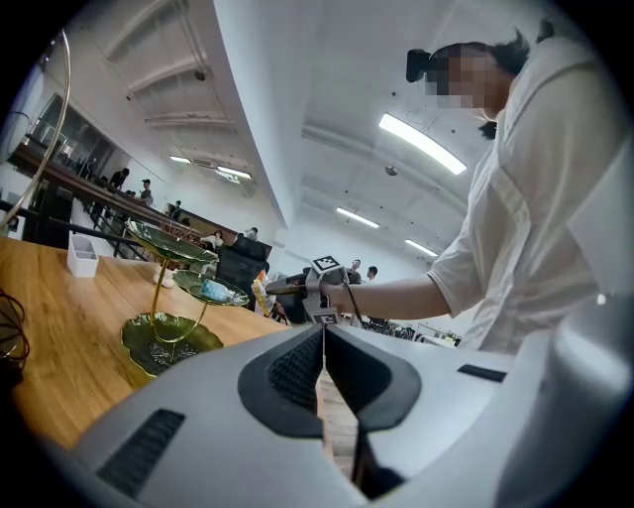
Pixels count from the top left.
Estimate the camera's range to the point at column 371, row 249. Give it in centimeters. I'd say 504.2 cm.
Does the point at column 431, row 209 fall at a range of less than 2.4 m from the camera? no
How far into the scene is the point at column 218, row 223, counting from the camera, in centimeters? I'd say 442.5 cm.
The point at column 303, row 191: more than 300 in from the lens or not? no
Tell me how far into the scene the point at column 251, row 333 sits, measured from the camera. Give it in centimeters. It's about 50.5 cm away.
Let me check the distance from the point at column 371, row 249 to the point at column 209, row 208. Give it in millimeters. Straight line: 5823 mm.
